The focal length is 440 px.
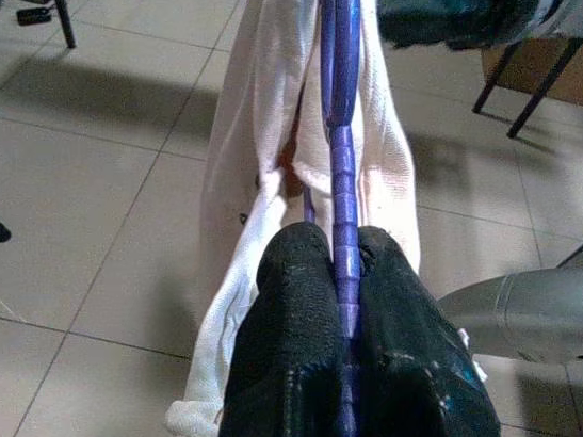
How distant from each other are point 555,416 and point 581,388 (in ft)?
0.33

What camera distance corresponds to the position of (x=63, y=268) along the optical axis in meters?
0.95

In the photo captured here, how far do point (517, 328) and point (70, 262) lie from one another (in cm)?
87.8

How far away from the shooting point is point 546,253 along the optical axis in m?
1.17

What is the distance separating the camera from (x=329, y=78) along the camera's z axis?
0.313ft

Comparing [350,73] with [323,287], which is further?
[350,73]

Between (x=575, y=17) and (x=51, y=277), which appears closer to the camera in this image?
(x=575, y=17)

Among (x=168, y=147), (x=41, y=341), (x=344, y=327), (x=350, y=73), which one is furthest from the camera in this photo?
(x=168, y=147)

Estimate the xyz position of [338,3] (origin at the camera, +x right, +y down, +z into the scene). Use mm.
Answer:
(10, -46, 92)

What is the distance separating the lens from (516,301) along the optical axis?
1.590 ft

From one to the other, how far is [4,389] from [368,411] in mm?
972

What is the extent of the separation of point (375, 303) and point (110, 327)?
0.94 metres

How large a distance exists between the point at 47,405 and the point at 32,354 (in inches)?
4.19

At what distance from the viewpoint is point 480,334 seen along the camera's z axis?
0.53m

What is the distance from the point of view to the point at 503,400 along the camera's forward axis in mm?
924

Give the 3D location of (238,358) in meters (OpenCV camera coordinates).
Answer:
(-0.008, 0.021, 0.065)

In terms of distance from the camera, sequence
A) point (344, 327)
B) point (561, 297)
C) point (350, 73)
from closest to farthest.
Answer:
point (344, 327), point (350, 73), point (561, 297)

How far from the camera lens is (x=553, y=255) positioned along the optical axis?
1170mm

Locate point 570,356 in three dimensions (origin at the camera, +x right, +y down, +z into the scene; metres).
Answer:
(0.290, 0.143, 0.446)

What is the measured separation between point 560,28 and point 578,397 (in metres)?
0.98

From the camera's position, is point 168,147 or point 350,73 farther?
point 168,147

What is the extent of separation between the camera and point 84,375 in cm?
84.1

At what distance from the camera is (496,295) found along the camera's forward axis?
1.687ft
